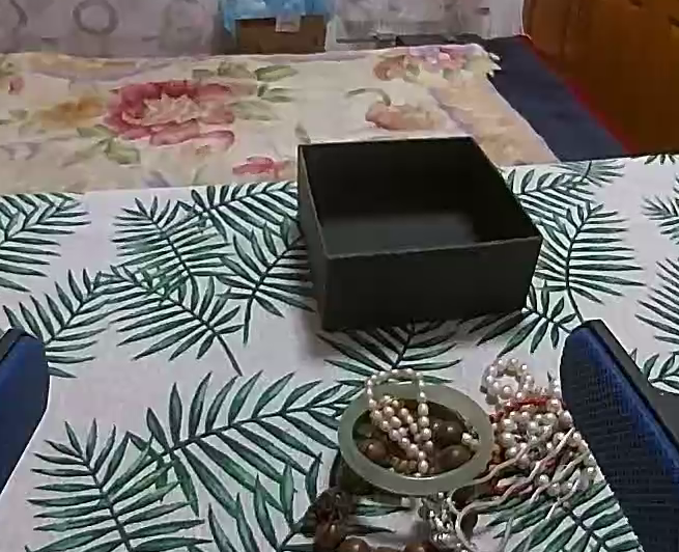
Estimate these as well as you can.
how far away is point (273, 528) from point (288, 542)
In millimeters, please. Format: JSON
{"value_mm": 10}
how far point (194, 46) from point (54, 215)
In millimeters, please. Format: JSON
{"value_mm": 1853}
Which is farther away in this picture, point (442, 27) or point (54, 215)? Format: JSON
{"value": "point (442, 27)"}
